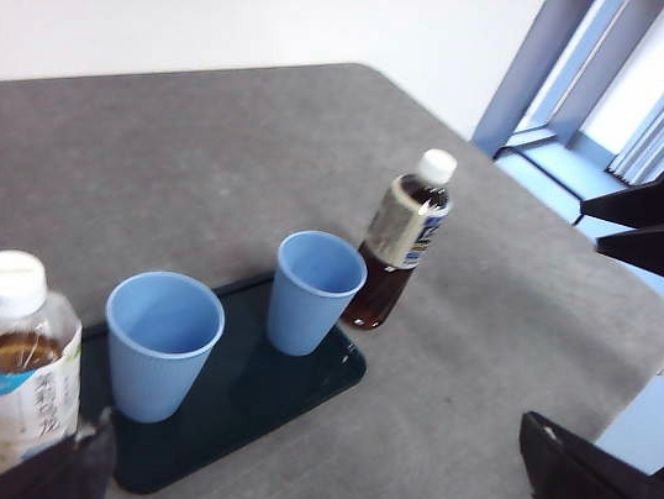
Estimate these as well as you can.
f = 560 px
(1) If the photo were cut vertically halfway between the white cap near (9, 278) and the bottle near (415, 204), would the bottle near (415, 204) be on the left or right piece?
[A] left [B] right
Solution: B
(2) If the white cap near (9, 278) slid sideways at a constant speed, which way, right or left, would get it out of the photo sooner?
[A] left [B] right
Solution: A
